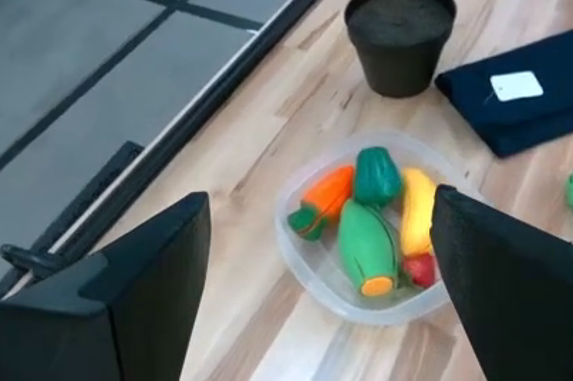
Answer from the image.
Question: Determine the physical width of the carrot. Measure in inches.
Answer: Approx. 1.4 in

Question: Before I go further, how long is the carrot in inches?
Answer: Approx. 3.2 in

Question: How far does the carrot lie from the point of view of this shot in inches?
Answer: Approx. 17.4 in

